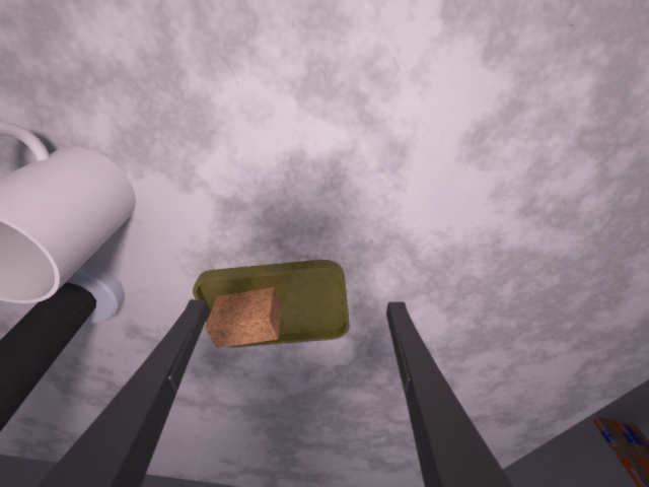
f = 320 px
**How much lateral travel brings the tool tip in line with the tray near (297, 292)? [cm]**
Left: 1.9cm

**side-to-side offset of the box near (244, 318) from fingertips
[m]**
Left: 0.074m

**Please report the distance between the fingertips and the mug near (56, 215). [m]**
0.202m

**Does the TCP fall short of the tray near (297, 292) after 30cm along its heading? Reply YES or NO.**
NO

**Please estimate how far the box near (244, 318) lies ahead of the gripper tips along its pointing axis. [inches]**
5.6in

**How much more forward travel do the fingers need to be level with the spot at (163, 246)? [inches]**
7.4in

